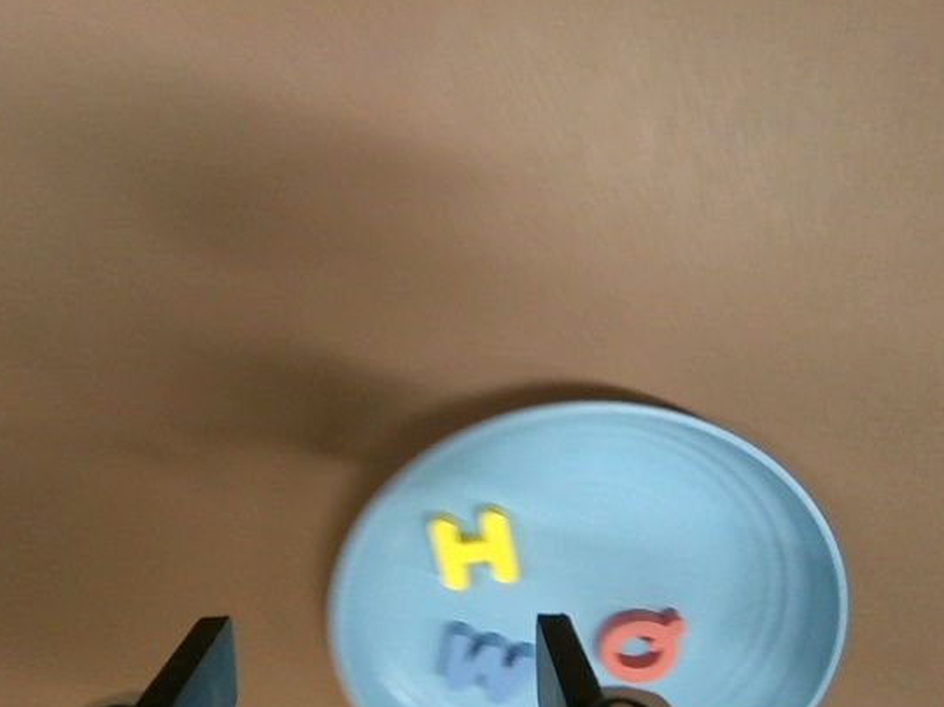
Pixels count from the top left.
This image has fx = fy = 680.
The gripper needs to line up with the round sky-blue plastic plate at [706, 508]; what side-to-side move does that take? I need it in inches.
My estimate is 4.7 inches right.
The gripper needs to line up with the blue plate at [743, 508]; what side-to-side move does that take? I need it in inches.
My estimate is 5.2 inches right.
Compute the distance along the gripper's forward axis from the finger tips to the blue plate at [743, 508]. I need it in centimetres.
9.5 centimetres or so.
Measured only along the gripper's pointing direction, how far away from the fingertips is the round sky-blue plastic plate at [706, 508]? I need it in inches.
3.9 inches from the fingertips.
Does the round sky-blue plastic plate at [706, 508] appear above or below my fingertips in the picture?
The round sky-blue plastic plate at [706, 508] appears above the fingertips in the picture.
